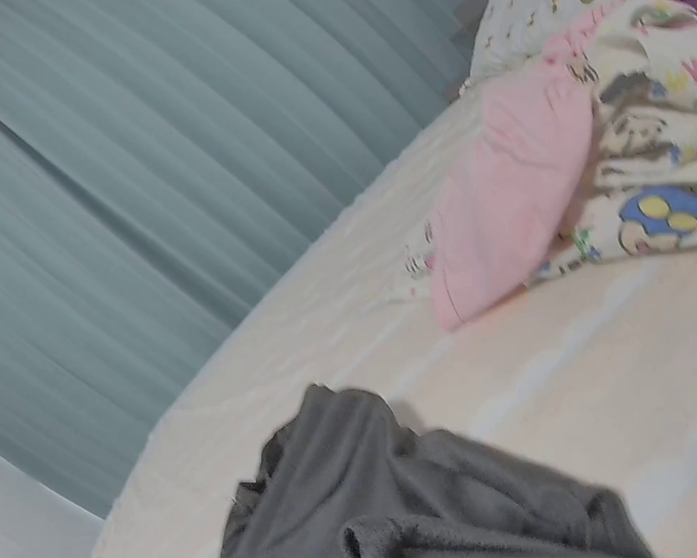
1. camera to the spot at (509, 552) distance pls
A. 79 mm B. 124 mm
A. 79 mm
2. The spot at (241, 182) closer than 3000 mm to the lens?
A. No B. Yes
B. Yes
3. How much is the distance from the spot at (230, 136) to the spot at (509, 552)?
A. 2401 mm B. 1531 mm
B. 1531 mm
4. Give me the direct distance from the spot at (241, 182) to the spot at (507, 163).
A. 1355 mm B. 836 mm
A. 1355 mm
5. How far are the spot at (152, 417) and the spot at (652, 178) from each other?
A. 2858 mm B. 2026 mm
B. 2026 mm
6. Tell me: the spot at (164, 532) or the spot at (230, 136), which is nearer the camera?
A. the spot at (164, 532) B. the spot at (230, 136)
A. the spot at (164, 532)
7. Can you tell me which is farther away, the spot at (152, 417) or the spot at (652, 178)?
A. the spot at (652, 178) B. the spot at (152, 417)
B. the spot at (152, 417)
8. Tell me the distance from the viewpoint to the spot at (507, 163).
A. 420 mm B. 212 mm
B. 212 mm
